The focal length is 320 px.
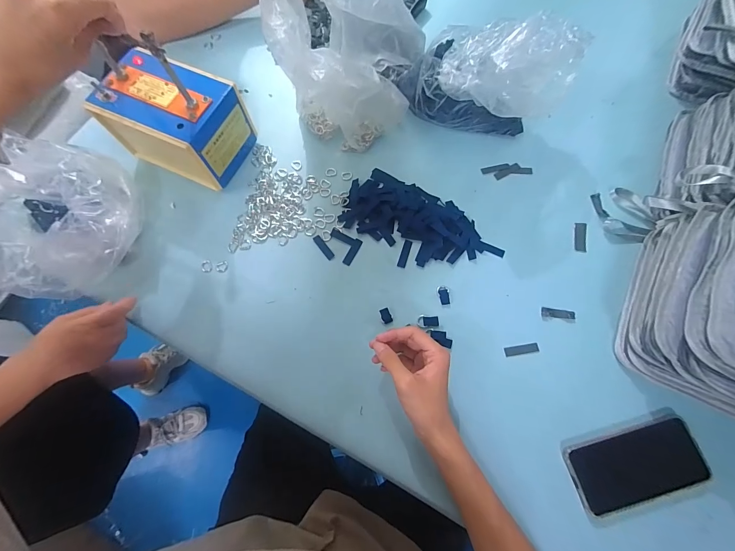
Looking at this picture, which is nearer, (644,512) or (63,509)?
(644,512)

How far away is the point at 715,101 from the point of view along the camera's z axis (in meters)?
0.511

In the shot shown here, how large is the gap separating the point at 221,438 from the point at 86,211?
3.151ft

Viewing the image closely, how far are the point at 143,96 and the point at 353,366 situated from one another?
1.574 feet

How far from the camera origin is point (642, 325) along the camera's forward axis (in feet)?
1.380

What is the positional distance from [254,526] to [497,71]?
68.0 cm

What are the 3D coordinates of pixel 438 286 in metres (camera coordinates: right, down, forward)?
(0.108, 0.016, 0.489)

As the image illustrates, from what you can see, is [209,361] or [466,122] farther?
[466,122]

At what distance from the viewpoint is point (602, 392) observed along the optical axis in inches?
17.51

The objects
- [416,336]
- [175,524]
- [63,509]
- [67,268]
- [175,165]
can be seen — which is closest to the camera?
[416,336]

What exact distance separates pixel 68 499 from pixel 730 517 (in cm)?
109.2

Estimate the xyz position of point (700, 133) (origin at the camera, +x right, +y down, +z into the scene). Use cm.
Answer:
(51.9, -22.1, 50.0)

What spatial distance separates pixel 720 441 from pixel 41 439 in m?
1.131

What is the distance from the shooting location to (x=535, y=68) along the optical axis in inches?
19.10

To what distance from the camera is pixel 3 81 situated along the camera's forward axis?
288 mm

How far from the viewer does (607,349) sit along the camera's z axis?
0.455m

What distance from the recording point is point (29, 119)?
3.295ft

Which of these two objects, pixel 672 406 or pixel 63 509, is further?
pixel 63 509

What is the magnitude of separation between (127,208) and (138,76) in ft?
0.628

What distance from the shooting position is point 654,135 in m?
0.556

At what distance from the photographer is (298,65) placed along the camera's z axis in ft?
1.339

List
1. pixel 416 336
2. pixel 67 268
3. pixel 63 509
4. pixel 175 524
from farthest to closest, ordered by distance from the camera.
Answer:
pixel 175 524 > pixel 63 509 > pixel 67 268 > pixel 416 336

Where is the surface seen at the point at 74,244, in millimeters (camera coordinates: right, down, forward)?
(-404, -43, 444)
